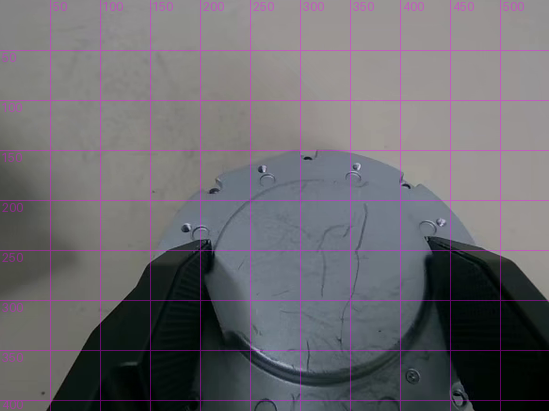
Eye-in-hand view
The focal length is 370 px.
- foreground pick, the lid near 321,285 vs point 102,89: the lid near 321,285
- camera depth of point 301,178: 10.9 cm
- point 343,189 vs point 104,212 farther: point 104,212
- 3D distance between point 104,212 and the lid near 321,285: 9.5 cm
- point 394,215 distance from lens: 10.1 cm
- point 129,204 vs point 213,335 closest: point 213,335
